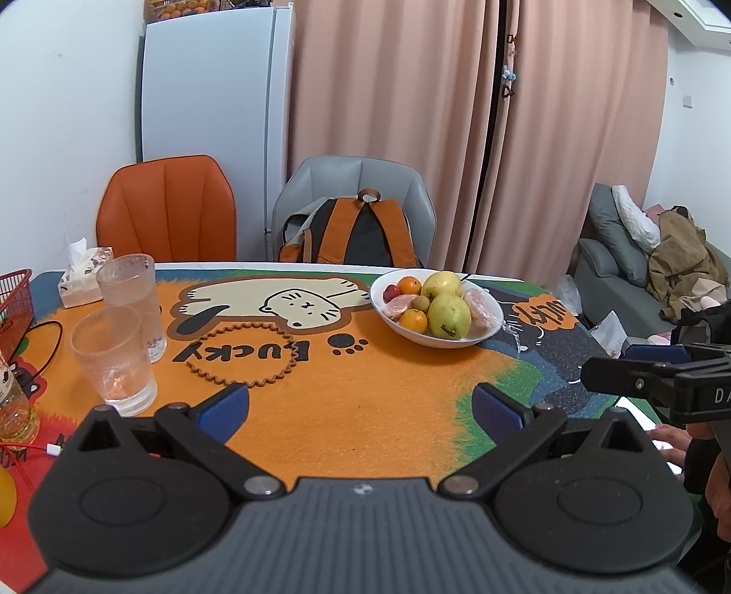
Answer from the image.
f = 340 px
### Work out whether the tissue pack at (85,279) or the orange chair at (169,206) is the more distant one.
the orange chair

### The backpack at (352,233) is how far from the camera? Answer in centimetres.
87.3 cm

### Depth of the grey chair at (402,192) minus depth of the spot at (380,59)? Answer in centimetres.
-31.9 cm

